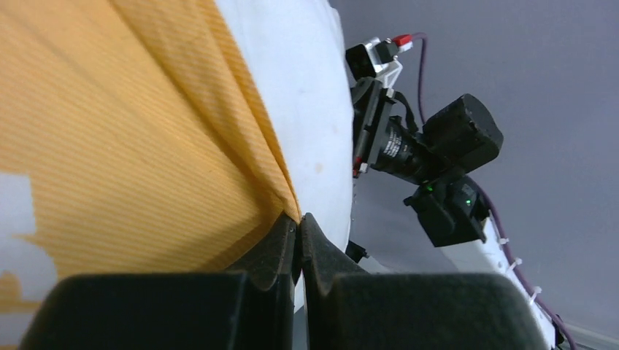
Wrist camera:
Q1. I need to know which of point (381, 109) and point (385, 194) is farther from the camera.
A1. Farther: point (385, 194)

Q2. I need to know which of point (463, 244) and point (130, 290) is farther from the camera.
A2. Farther: point (463, 244)

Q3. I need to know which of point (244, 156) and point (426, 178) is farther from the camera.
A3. Farther: point (426, 178)

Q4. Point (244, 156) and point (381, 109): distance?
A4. approx 22.9 centimetres

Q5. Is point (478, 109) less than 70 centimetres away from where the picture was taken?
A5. yes

